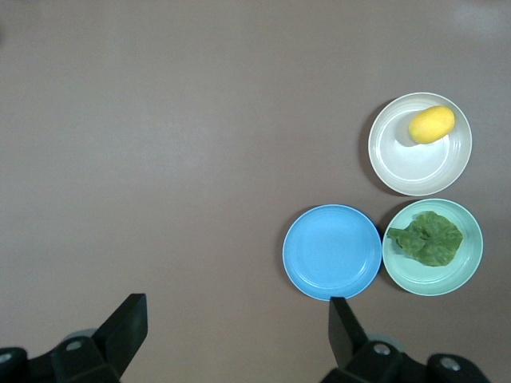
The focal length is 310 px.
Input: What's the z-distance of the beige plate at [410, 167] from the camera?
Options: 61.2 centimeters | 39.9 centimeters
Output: 61.2 centimeters
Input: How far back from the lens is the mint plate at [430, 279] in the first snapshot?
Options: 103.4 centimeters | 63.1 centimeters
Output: 63.1 centimeters
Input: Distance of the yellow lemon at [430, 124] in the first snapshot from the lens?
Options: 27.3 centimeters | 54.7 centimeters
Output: 54.7 centimeters
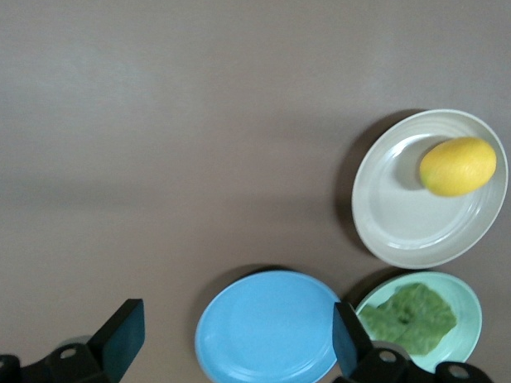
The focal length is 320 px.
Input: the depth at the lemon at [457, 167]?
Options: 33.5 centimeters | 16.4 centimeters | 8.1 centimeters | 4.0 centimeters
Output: 33.5 centimeters
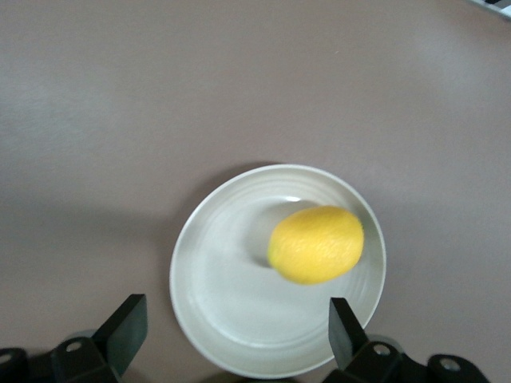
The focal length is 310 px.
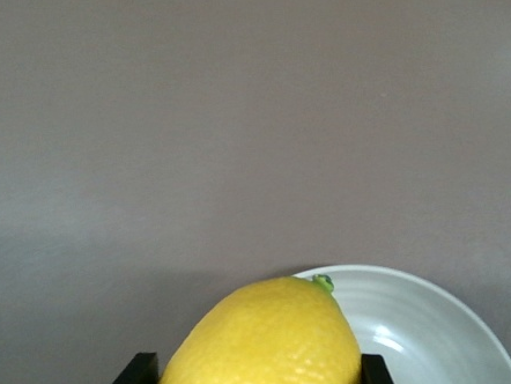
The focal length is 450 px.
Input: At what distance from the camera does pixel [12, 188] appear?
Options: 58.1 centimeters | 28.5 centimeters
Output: 28.5 centimeters
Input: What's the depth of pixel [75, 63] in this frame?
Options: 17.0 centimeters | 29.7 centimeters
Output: 29.7 centimeters
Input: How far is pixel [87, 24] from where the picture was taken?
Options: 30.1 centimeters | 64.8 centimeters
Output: 30.1 centimeters
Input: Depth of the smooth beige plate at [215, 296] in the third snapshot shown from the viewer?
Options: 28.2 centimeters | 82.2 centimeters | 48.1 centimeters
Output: 28.2 centimeters
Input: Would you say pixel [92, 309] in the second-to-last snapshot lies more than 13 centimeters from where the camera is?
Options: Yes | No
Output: Yes
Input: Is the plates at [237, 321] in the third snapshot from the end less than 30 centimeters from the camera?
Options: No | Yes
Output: No
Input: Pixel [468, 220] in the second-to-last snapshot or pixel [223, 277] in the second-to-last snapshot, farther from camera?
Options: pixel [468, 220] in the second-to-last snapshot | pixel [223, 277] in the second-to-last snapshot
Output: pixel [468, 220] in the second-to-last snapshot
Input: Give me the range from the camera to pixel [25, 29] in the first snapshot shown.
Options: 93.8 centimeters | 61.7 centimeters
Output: 61.7 centimeters
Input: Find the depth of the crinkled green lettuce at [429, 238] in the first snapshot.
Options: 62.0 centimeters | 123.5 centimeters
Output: 62.0 centimeters
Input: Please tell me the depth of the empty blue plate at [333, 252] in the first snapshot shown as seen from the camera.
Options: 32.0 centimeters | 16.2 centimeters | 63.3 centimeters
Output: 63.3 centimeters
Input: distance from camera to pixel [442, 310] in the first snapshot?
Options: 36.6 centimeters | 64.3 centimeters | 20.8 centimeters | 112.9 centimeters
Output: 64.3 centimeters
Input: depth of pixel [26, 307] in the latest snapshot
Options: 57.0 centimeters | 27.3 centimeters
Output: 27.3 centimeters
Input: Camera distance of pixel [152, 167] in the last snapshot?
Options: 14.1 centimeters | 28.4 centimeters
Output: 28.4 centimeters
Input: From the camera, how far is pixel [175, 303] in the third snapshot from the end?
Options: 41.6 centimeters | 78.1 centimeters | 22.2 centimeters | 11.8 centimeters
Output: 41.6 centimeters
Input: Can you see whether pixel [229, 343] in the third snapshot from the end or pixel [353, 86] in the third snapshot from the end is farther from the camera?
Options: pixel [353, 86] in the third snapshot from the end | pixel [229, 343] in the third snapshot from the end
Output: pixel [229, 343] in the third snapshot from the end
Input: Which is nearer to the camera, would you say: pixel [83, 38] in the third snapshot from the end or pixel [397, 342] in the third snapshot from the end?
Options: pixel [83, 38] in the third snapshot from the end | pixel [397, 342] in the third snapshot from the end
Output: pixel [83, 38] in the third snapshot from the end
